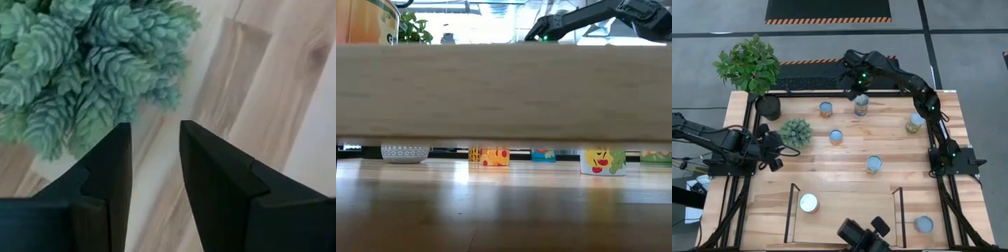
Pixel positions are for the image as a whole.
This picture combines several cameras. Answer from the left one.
Robot, is the succulent at (74,29) under 4 centimeters from your finger tips?
Nope
